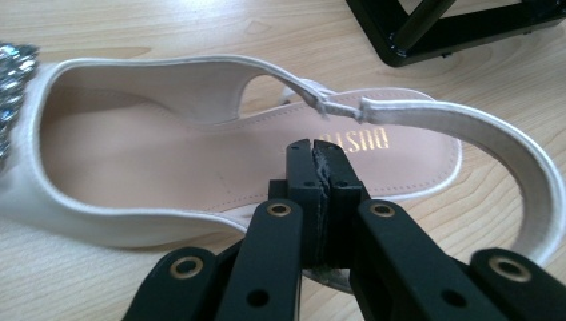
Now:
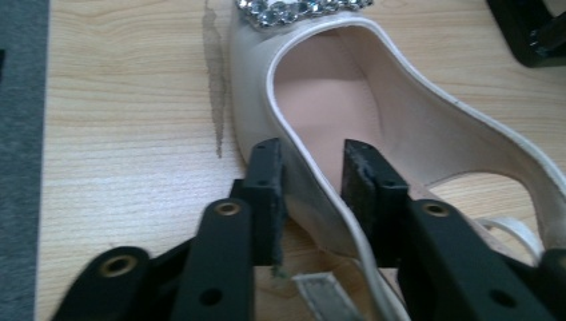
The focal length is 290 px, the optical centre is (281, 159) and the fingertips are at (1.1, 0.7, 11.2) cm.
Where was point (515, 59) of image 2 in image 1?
[383, 61]
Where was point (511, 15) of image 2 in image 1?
[372, 21]
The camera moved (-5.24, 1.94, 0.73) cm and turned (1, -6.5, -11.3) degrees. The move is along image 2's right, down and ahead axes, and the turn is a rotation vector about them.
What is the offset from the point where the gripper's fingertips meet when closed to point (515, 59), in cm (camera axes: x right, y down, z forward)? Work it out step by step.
Same point in image 1: (383, 61)
Lens distortion: small
Without the rotation = (383, 61) rotated by (-1, 6.5, 11.3) degrees = (439, 88)
Shift in x = 439 - 515 = -76 px
Pixels from centre = 439 - 281 = 158 px
Depth = (focal length · move right - pixels from centre · move ahead) / shift = (290 · (-5.24) - 158 · 0.73) / (-76) = (-1519.6 - 115.34) / (-76) = -1634.94 / (-76) = 21.5 cm
Right of the camera ≈ 17.6 cm
Down from the camera ≈ -7.5 cm
From the fingertips = (right, down, depth) - fingertips = (17.6, -7.5, 21.5) - (1.1, 0.7, 11.2) = (16.5, -8.2, 10.3) cm
Would closing now pinch that exact spot? no
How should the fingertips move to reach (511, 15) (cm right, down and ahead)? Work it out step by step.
Same point in image 1: (372, 21)
Lens distortion: small
Without the rotation = (372, 21) rotated by (-1, 6.5, 11.3) degrees = (435, 45)
Shift in x = 435 - 511 = -76 px
Pixels from centre = 435 - 281 = 154 px
Depth = (focal length · move right - pixels from centre · move ahead) / shift = (290 · (-5.24) - 154 · 0.73) / (-76) = (-1519.6 - 112.42) / (-76) = -1632.02 / (-76) = 21.5 cm
Right of the camera ≈ 17.3 cm
Down from the camera ≈ -10.9 cm
From the fingertips = (right, down, depth) - fingertips = (17.3, -10.9, 21.5) - (1.1, 0.7, 11.2) = (16.2, -11.6, 10.3) cm
Would closing now pinch that exact spot? no
